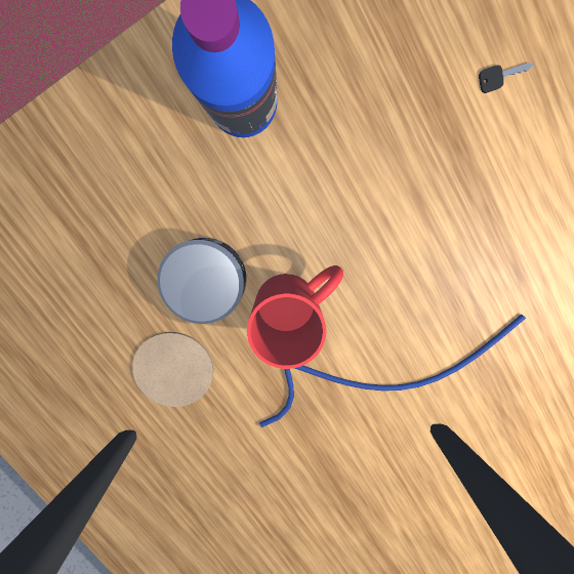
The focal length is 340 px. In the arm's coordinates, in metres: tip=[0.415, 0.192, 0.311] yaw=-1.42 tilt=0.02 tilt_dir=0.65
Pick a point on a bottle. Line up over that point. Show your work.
Bottle: at (228, 63)
Going straight down, the gripper lands at: (283, 282)
Offset right in the picture ≈ -0.032 m
Offset up in the picture ≈ 0.163 m
Picture right, in the arm's axes = (cos(yaw), sin(yaw)) = (cos(-1.42), sin(-1.42)) = (0.150, -0.989)
Picture up, in the arm's axes = (-sin(yaw), cos(yaw)) = (0.989, 0.150)
Move = offset right × picture right + offset up × picture up = -0.032 × (0.150, -0.989) + 0.163 × (0.989, 0.150) = (0.156, 0.056) m
Target = tip + move = (0.415, 0.192) + (0.156, 0.056) = (0.571, 0.248) m
Length of the move = √(0.156² + 0.056²) = 0.166 m
Lined up before moving (within 0.02 m)? 0.166 ≥ 0.02, so no
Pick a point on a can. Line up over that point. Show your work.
Can: at (202, 280)
Going straight down, the gripper lands at: (283, 282)
Offset right in the picture ≈ -0.079 m
Offset up in the picture ≈ 0.010 m
Picture right, in the arm's axes = (cos(yaw), sin(yaw)) = (cos(-1.42), sin(-1.42)) = (0.150, -0.989)
Picture up, in the arm's axes = (-sin(yaw), cos(yaw)) = (0.989, 0.150)
Move = offset right × picture right + offset up × picture up = -0.079 × (0.150, -0.989) + 0.010 × (0.989, 0.150) = (-0.002, 0.080) m
Target = tip + move = (0.415, 0.192) + (-0.002, 0.080) = (0.413, 0.272) m
Length of the move = √((-0.002)² + 0.080²) = 0.080 m
Lined up before moving (within 0.02 m)? 0.080 ≥ 0.02, so no
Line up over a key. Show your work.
Key: at (497, 76)
Going straight down, the gripper lands at: (283, 282)
Offset right in the picture ≈ 0.206 m
Offset up in the picture ≈ 0.196 m
Picture right, in the arm's axes = (cos(yaw), sin(yaw)) = (cos(-1.42), sin(-1.42)) = (0.150, -0.989)
Picture up, in the arm's axes = (-sin(yaw), cos(yaw)) = (0.989, 0.150)
Move = offset right × picture right + offset up × picture up = 0.206 × (0.150, -0.989) + 0.196 × (0.989, 0.150) = (0.225, -0.174) m
Target = tip + move = (0.415, 0.192) + (0.225, -0.174) = (0.640, 0.018) m
Length of the move = √(0.225² + (-0.174)²) = 0.284 m
Lined up before moving (within 0.02 m)? 0.284 ≥ 0.02, so no
